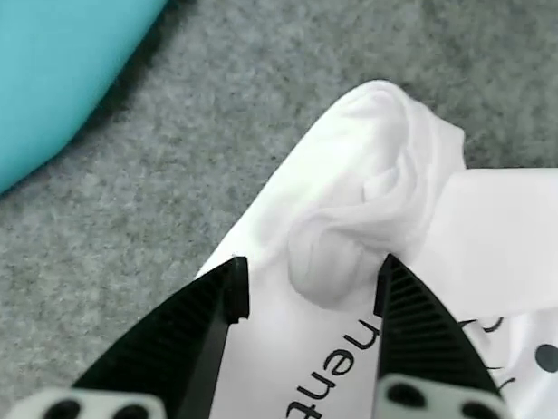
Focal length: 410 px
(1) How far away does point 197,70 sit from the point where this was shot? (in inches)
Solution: ~5.1 inches.
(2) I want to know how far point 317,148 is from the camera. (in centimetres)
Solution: ~13.3 centimetres.
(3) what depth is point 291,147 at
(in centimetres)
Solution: ~13.9 centimetres.
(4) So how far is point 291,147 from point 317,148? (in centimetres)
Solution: ~1.0 centimetres.
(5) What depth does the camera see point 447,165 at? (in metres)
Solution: ~0.139 metres.
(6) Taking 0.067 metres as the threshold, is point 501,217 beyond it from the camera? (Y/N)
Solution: Y.
